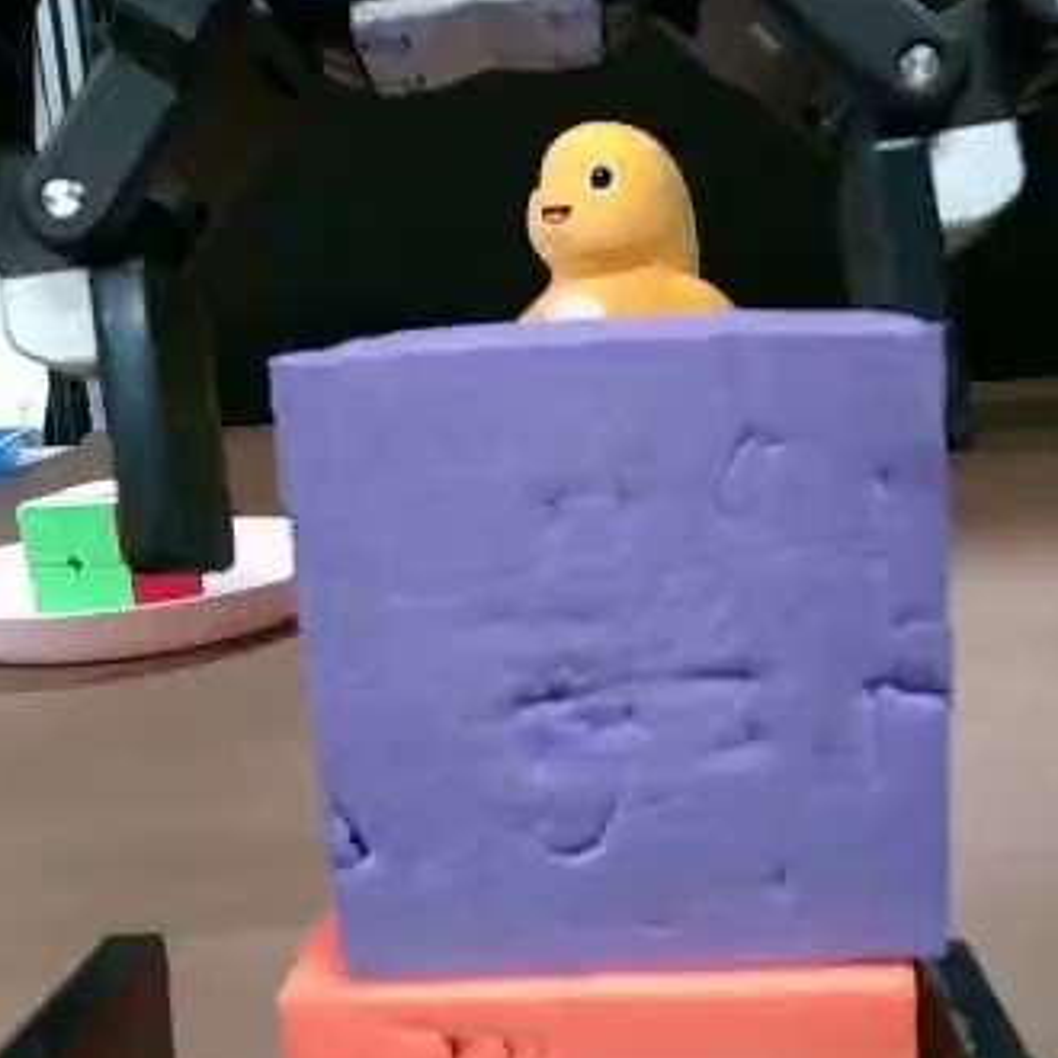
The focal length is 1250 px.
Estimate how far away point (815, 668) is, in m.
0.113
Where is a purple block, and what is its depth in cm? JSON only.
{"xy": [623, 565], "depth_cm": 11.1}
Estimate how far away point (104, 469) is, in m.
1.039
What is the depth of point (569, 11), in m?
0.188
